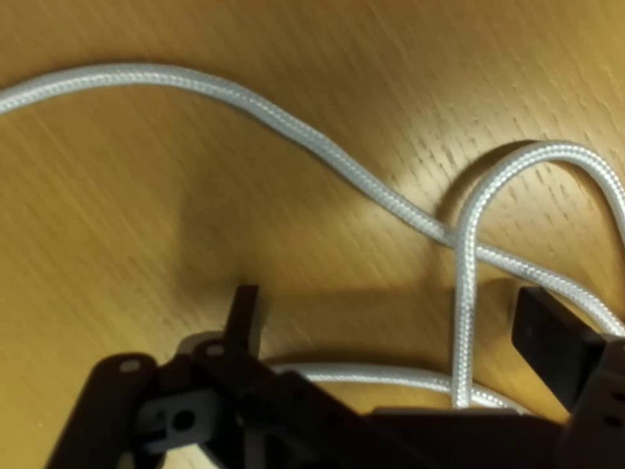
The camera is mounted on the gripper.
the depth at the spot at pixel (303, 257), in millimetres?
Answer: It's 158 mm away.
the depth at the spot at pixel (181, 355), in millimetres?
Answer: It's 119 mm away.
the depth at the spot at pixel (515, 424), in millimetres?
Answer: It's 94 mm away.
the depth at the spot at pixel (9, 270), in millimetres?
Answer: It's 154 mm away.
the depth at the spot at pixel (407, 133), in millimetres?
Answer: It's 153 mm away.
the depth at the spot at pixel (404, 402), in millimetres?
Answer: It's 170 mm away.
